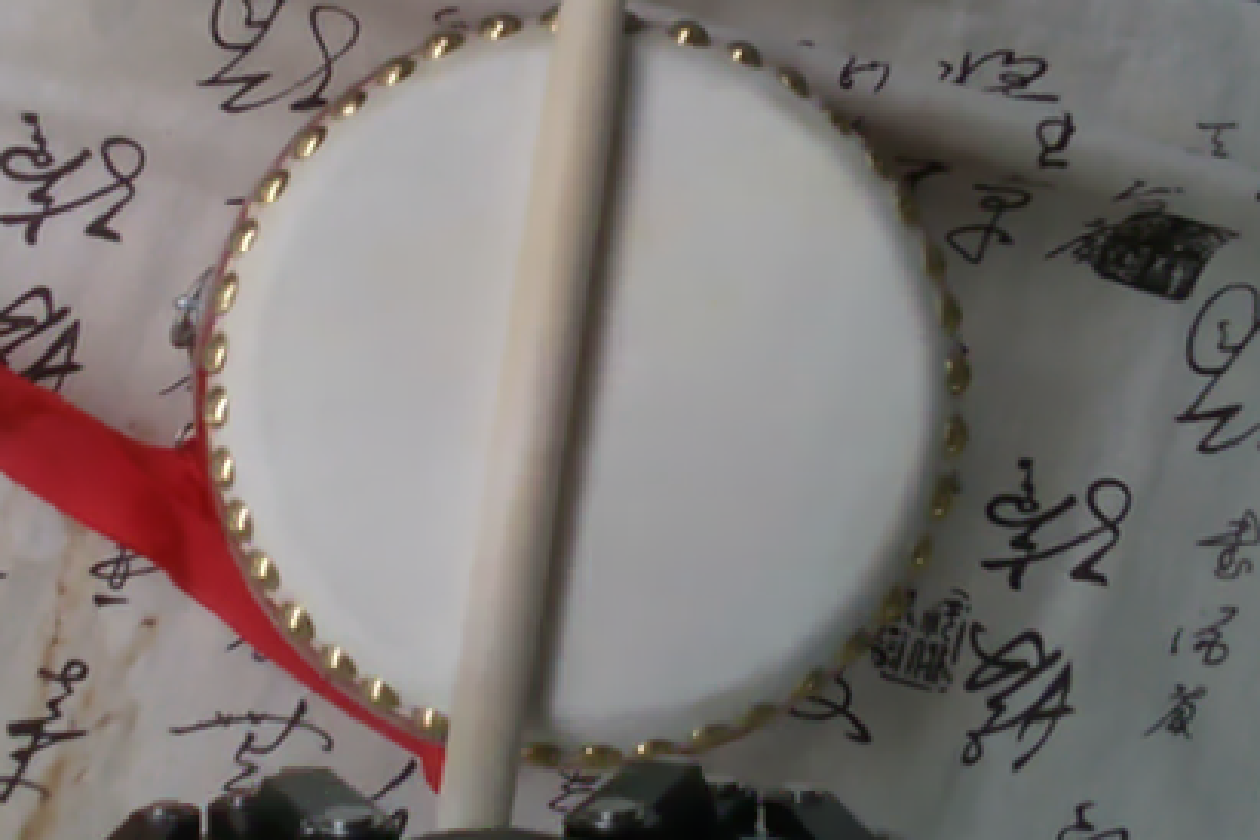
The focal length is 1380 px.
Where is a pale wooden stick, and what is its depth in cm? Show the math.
Pixel: (580, 87)
Edges: (507, 338), (580, 349)
Size in the image = sqrt((580 - 507)**2 + (349 - 338)**2) = 74 px
Real size ~ 1.5 cm
Distance from the camera = focal length * real size / size in the image = 1380 * 1.5 / 74 = 28.0 cm
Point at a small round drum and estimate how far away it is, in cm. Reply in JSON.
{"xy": [774, 436], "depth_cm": 28.8}
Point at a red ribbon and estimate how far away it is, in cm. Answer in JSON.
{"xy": [124, 485], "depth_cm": 38.7}
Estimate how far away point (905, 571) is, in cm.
29.4
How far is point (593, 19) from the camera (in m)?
0.281
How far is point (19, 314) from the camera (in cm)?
39.7
